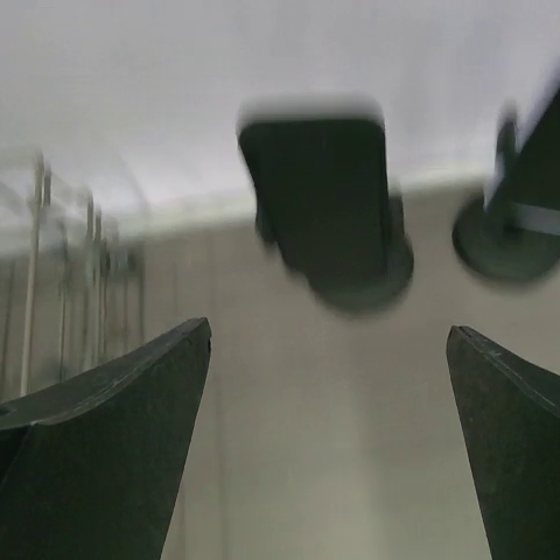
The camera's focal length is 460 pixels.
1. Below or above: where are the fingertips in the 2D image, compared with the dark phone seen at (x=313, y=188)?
Below
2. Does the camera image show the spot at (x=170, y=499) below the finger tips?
Yes
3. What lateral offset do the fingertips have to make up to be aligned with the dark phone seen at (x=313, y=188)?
Left: 11mm
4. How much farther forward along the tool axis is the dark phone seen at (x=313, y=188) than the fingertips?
130mm
